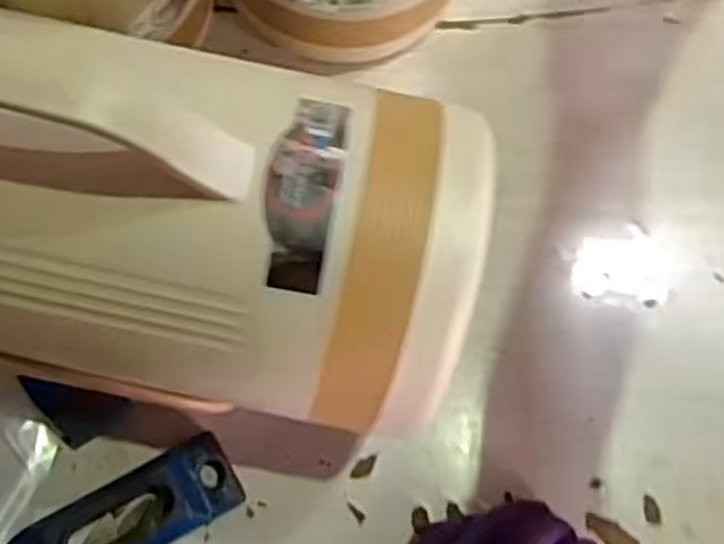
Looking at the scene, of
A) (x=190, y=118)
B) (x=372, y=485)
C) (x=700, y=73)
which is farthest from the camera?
(x=700, y=73)

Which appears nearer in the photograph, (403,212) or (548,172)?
(403,212)

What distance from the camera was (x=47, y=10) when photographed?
0.423 meters

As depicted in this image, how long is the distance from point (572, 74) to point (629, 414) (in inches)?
8.70

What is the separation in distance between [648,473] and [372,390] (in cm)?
22.6

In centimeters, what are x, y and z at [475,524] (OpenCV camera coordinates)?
(6.1, 13.5, 45.3)

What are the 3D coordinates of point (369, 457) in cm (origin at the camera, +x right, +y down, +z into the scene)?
(0.4, 10.6, 48.0)

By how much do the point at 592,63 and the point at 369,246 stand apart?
1.018 feet

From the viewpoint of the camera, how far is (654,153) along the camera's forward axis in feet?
1.830

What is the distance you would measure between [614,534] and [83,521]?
0.965 ft

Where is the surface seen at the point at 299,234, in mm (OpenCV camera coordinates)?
(-24, -14, 329)

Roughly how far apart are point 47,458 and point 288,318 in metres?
0.212

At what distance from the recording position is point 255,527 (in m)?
0.460

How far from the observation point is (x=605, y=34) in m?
0.583

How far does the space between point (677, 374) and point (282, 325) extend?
0.284 metres

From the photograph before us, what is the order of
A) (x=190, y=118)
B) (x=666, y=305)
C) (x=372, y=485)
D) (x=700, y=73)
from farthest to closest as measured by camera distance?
(x=700, y=73) > (x=666, y=305) > (x=372, y=485) > (x=190, y=118)

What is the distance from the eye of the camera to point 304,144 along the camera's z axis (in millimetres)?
336

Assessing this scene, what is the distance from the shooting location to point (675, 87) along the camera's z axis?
0.578m

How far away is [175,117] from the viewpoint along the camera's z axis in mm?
314

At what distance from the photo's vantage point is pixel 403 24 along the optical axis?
1.748 ft

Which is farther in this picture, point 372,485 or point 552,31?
point 552,31

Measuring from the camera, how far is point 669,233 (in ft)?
1.783

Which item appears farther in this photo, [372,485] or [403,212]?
[372,485]
